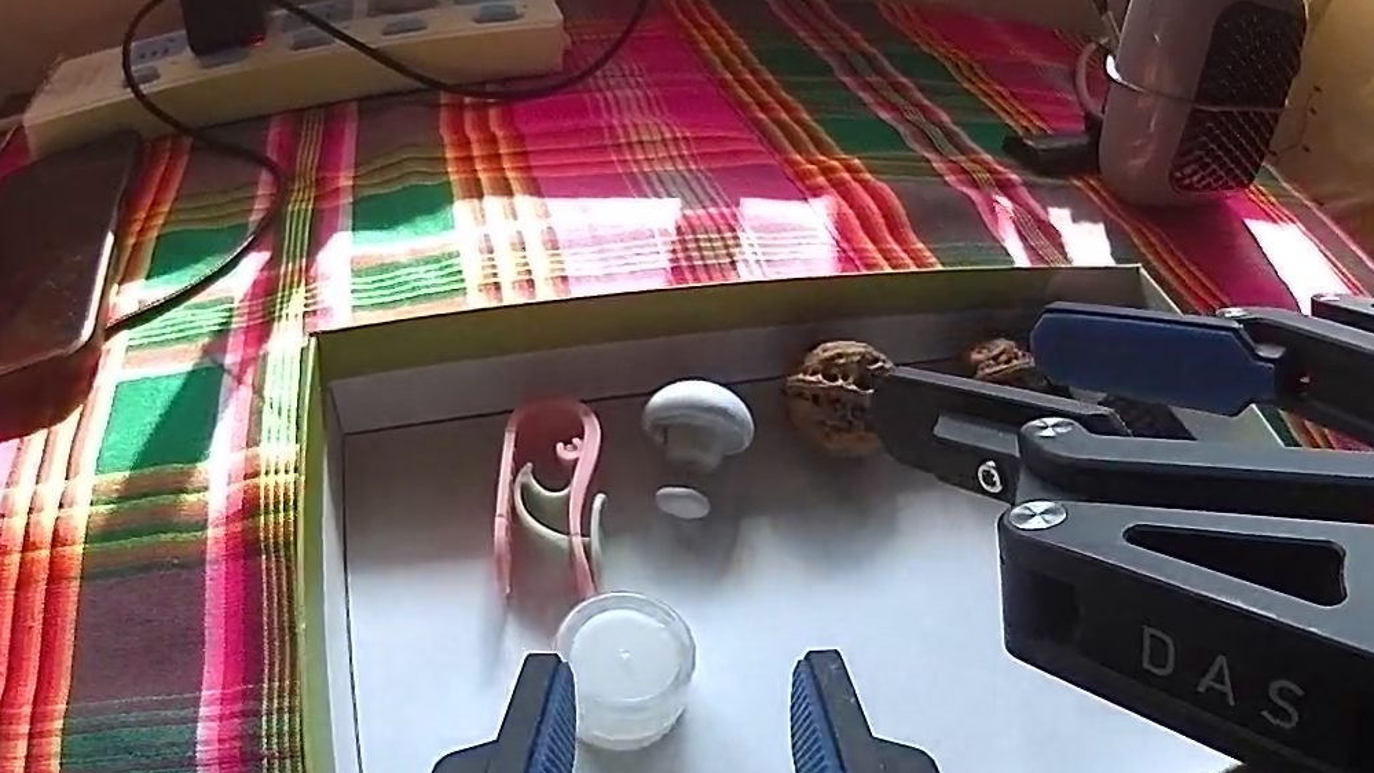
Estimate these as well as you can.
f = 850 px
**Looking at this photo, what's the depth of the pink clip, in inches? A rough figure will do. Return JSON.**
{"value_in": 8}

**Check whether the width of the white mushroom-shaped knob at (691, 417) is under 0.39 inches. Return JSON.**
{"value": false}

